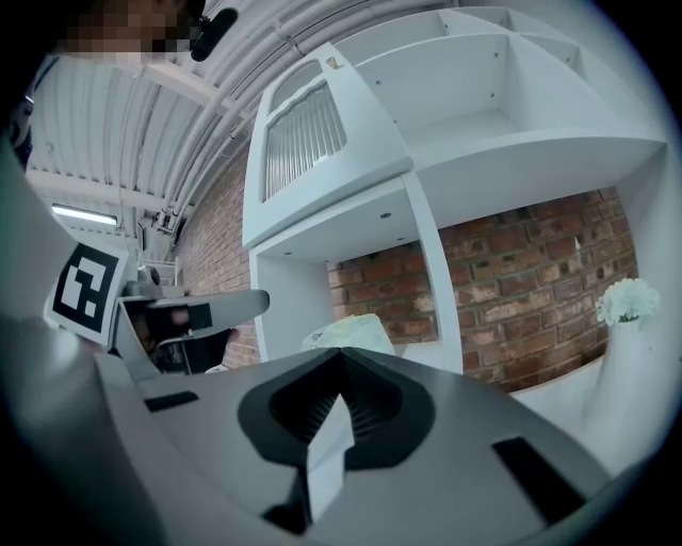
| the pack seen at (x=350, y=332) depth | 23.8 cm |
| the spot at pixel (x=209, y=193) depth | 143.9 cm |
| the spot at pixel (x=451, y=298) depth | 12.0 cm |
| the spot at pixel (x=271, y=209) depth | 23.1 cm |
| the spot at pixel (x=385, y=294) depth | 46.3 cm |
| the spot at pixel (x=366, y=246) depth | 33.6 cm |
